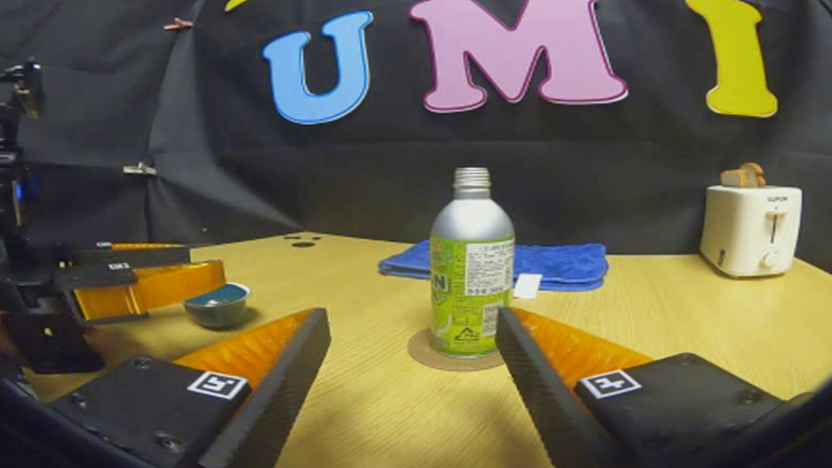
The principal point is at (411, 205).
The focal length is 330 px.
**Question:** Tell me the coordinates of the bottle in the camera's frame of reference, where the axes are x right, y down, z forward, in centimeters.
**Answer:** 4.2, 5.9, 22.6

**Question:** Assuming the axes x right, y down, z forward, what is the location of the teacup in centimeters relative to the camera?
**Answer:** -19.9, 11.7, 27.0

